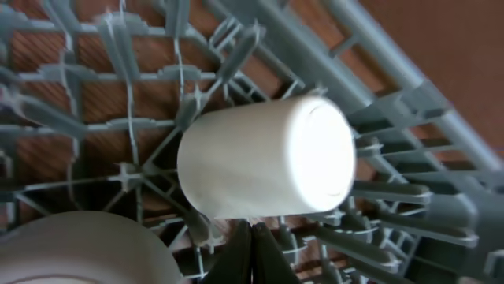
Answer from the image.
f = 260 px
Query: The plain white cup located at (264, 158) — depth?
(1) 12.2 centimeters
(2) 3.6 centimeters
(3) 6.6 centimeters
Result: (1) 12.2 centimeters
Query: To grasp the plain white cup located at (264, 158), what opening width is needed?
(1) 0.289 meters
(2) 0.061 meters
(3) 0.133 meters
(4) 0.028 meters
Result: (2) 0.061 meters
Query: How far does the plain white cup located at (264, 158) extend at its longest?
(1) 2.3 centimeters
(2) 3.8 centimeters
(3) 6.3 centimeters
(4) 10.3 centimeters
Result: (4) 10.3 centimeters
